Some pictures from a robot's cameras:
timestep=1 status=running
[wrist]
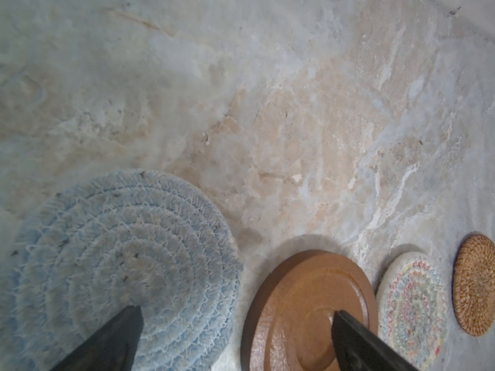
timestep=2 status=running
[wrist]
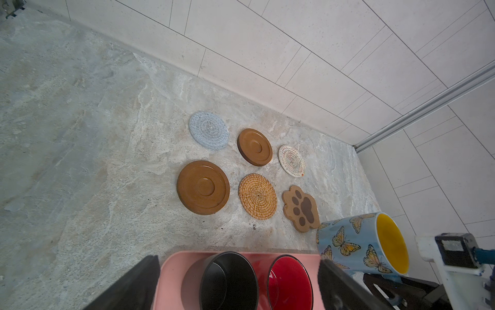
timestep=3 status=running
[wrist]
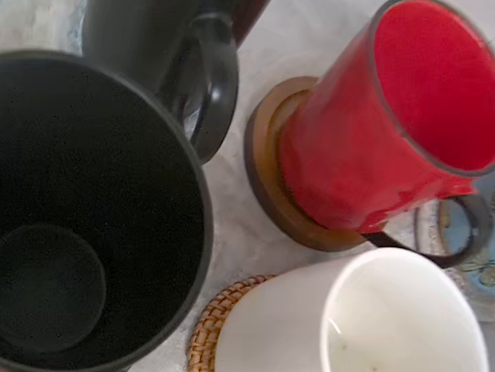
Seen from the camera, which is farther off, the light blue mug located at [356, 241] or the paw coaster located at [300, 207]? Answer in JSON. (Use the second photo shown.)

{"value": "paw coaster"}

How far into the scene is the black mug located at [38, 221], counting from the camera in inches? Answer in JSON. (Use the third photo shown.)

{"value_in": 8.0}

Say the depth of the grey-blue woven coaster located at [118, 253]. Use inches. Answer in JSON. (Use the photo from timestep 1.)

{"value_in": 3.6}

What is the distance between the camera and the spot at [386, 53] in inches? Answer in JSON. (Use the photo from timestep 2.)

{"value_in": 19.8}

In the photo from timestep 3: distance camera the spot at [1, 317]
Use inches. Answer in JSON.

{"value_in": 7.2}

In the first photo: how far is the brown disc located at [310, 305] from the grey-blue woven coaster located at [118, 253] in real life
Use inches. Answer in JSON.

{"value_in": 4.7}

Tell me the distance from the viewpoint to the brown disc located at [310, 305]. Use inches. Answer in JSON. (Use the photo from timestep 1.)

{"value_in": 5.4}

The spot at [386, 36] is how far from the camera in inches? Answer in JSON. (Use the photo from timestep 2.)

{"value_in": 18.4}

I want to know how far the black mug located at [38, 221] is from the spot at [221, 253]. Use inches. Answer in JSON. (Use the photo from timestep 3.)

{"value_in": 4.2}

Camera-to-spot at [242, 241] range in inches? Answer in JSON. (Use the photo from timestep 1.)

{"value_in": 5.0}

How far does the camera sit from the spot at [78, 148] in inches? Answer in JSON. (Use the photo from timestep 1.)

{"value_in": 3.5}

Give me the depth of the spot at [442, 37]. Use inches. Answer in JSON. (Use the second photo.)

{"value_in": 18.6}

